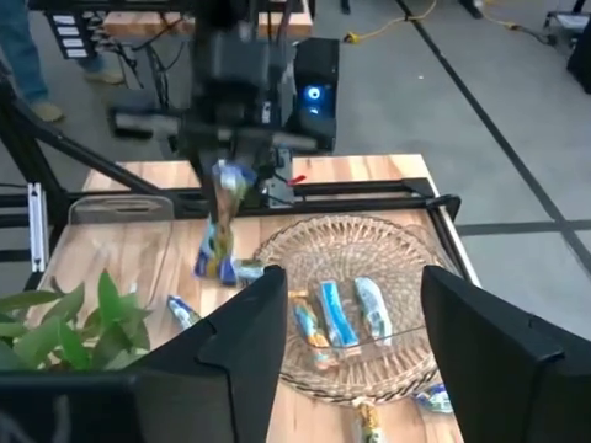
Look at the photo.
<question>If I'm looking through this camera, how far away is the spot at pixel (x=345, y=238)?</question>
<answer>779 mm</answer>
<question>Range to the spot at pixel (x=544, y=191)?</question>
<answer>2188 mm</answer>
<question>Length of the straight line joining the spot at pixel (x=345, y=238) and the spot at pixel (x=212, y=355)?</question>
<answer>725 mm</answer>
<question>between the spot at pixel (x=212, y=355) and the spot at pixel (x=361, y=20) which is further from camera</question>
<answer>The spot at pixel (x=361, y=20)</answer>
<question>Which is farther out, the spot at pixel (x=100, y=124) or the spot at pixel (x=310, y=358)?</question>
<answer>The spot at pixel (x=100, y=124)</answer>
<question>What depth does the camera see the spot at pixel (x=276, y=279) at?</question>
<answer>96 mm</answer>
